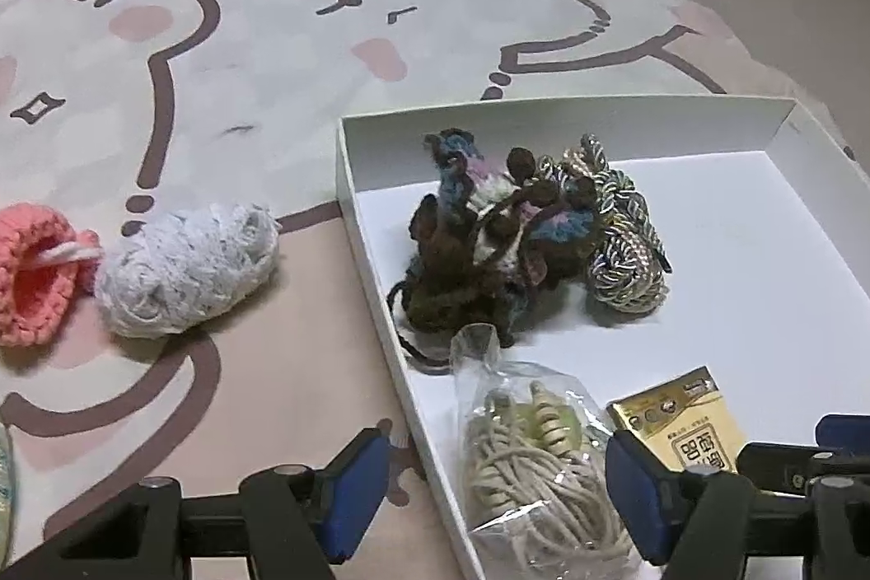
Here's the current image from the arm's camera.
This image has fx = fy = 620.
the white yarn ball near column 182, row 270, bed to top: 4.0 centimeters.
